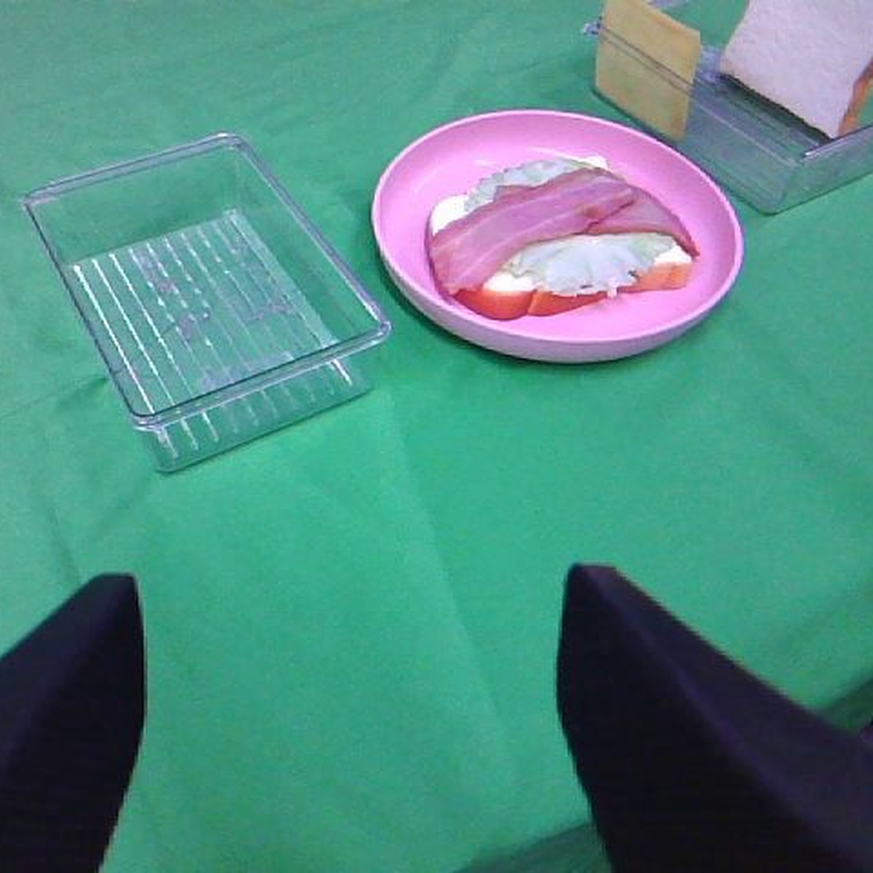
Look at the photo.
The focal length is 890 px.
Question: Estimate how far the bacon strip near (x=470, y=250) sits to the left or right of the gripper tips. Give it in cm.
Answer: right by 7.5

